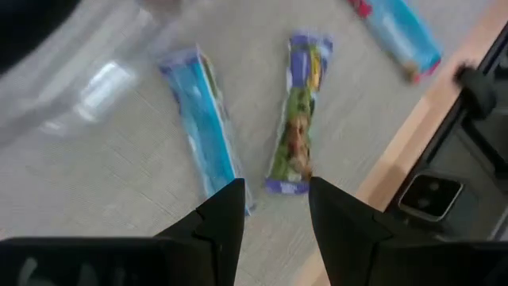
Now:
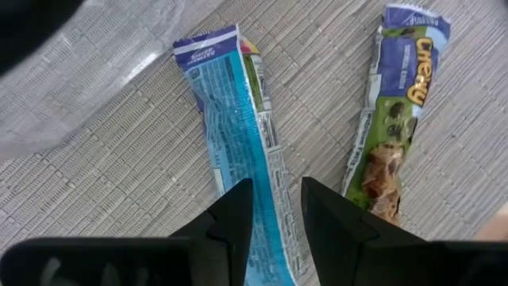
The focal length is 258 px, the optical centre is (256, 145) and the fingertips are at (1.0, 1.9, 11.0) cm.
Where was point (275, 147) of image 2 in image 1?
[227, 121]
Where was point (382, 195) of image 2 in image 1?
[297, 147]
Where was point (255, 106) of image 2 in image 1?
[212, 94]
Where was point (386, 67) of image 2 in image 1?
[294, 69]
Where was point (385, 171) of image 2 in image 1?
[297, 132]
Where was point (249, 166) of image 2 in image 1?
[211, 133]
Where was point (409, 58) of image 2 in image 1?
[306, 63]
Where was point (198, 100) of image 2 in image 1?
[176, 94]
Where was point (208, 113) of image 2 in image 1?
[182, 101]
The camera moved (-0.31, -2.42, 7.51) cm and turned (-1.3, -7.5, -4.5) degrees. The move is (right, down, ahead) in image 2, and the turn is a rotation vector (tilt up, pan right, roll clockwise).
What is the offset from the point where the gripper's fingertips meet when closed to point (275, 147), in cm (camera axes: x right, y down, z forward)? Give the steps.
Match in image 1: (227, 121)
Lens distortion: small
Without the rotation = (227, 121) rotated by (1.3, 7.5, 4.5) degrees = (263, 114)
Parallax in y = 114 - 147 = -33 px
Pixels from centre = 114 - 145 = -31 px
Depth = (focal length · move down - pixels from centre · move ahead) / parallax = (258 · (-2.42) - (-31) · 7.51) / (-33) = (-624.36 - (-232.81)) / (-33) = -391.55 / (-33) = 11.9 cm
Right of the camera = (x - centre x) · depth / focal length = (275 - 256) · 11.9 / 258 = 0.9 cm
Down from the camera = (y - centre y) · depth / focal length = (147 - 145) · 11.9 / 258 = 0.1 cm
From the fingertips = (right, down, depth) - fingertips = (0.9, 0.1, 11.9) - (1.0, 1.9, 11.0) = (-0.1, -1.8, 0.9) cm
Between the fingers? maybe
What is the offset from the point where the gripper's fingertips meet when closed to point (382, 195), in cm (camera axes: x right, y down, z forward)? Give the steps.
Match in image 1: (297, 147)
Lens distortion: small
Without the rotation = (297, 147) rotated by (1.3, 7.5, 4.5) degrees = (332, 146)
Parallax in x = 332 - 382 = -50 px
Pixels from centre = 332 - 256 = 76 px
Depth = (focal length · move right - pixels from centre · move ahead) / parallax = (258 · (-0.31) - 76 · 7.51) / (-50) = (-79.98 - 570.76) / (-50) = -650.74 / (-50) = 13.0 cm
Right of the camera = (x - centre x) · depth / focal length = (382 - 256) · 13.0 / 258 = 6.3 cm
Down from the camera = (y - centre y) · depth / focal length = (195 - 145) · 13.0 / 258 = 2.5 cm
From the fingertips = (right, down, depth) - fingertips = (6.3, 2.5, 13.0) - (1.0, 1.9, 11.0) = (5.3, 0.6, 2.0) cm
Between the fingers? no
